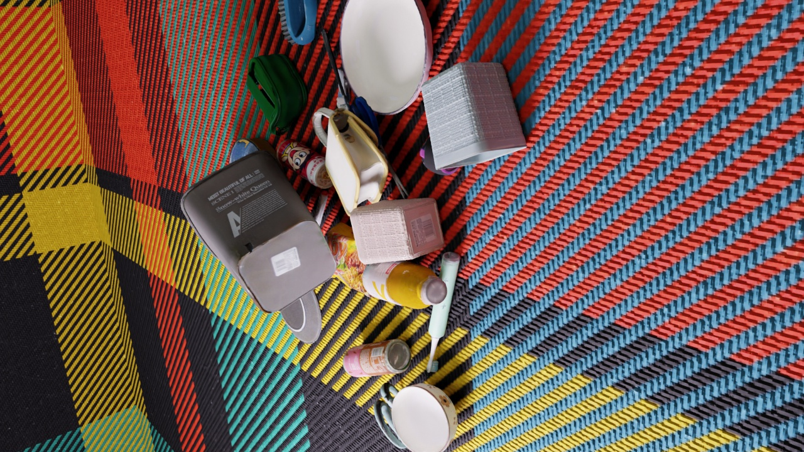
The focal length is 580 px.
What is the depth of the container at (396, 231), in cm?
86.9
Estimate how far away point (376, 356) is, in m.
0.996
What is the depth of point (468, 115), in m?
0.666
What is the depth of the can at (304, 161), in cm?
105.6
